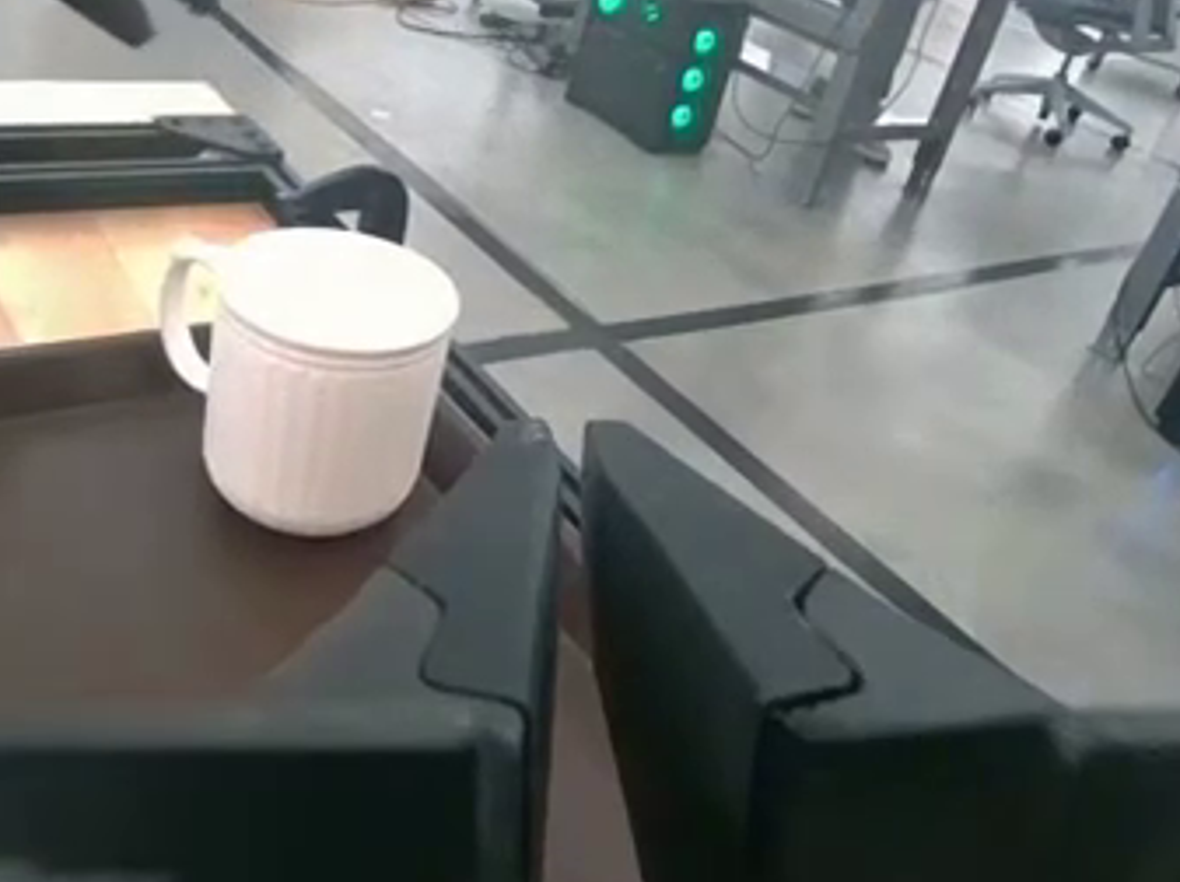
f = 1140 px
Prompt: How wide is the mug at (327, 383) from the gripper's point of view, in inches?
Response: 3.6 inches wide.

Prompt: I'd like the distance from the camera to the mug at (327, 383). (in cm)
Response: About 38.6 centimeters from the camera.

